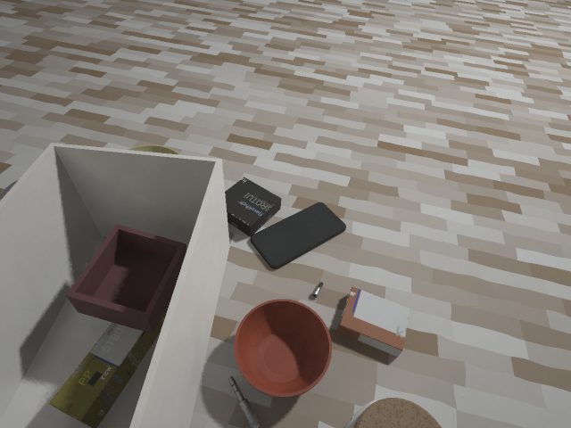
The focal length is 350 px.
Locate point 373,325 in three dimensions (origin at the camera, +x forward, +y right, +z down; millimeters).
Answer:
(436, 111, 141)

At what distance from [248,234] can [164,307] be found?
0.178 metres

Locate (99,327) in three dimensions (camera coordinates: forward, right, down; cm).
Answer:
(43.0, -23.1, 14.1)

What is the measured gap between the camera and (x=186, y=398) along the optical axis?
34.3 centimetres

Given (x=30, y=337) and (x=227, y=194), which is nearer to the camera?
(x=30, y=337)

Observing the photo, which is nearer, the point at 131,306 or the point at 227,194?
the point at 131,306

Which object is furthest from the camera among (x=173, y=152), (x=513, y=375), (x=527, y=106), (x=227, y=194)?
(x=527, y=106)

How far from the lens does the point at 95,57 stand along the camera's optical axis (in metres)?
0.914

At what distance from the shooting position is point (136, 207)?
0.470 m

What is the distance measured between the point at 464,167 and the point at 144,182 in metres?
0.602

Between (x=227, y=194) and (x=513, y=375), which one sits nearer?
(x=513, y=375)

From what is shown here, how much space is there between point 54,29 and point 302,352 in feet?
3.788

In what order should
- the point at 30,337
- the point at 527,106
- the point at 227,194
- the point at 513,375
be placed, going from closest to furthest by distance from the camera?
the point at 30,337, the point at 513,375, the point at 227,194, the point at 527,106

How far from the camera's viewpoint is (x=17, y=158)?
63.3cm

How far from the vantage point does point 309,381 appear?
388 millimetres

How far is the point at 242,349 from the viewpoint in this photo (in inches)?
15.83

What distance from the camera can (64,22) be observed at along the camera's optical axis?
41.41 inches

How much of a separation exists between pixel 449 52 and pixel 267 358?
1.095 meters

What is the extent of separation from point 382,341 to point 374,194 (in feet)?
0.930

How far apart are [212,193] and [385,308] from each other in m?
0.268

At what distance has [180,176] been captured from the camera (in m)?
0.421

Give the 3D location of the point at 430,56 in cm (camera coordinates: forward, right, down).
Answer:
(105.5, 44.1, -47.9)

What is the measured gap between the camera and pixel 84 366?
1.177 feet
